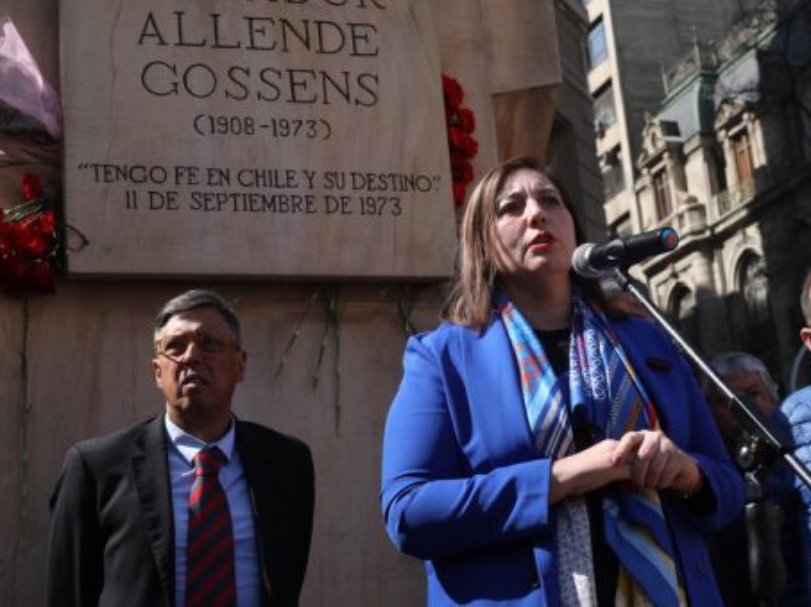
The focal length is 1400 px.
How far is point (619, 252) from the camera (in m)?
3.66
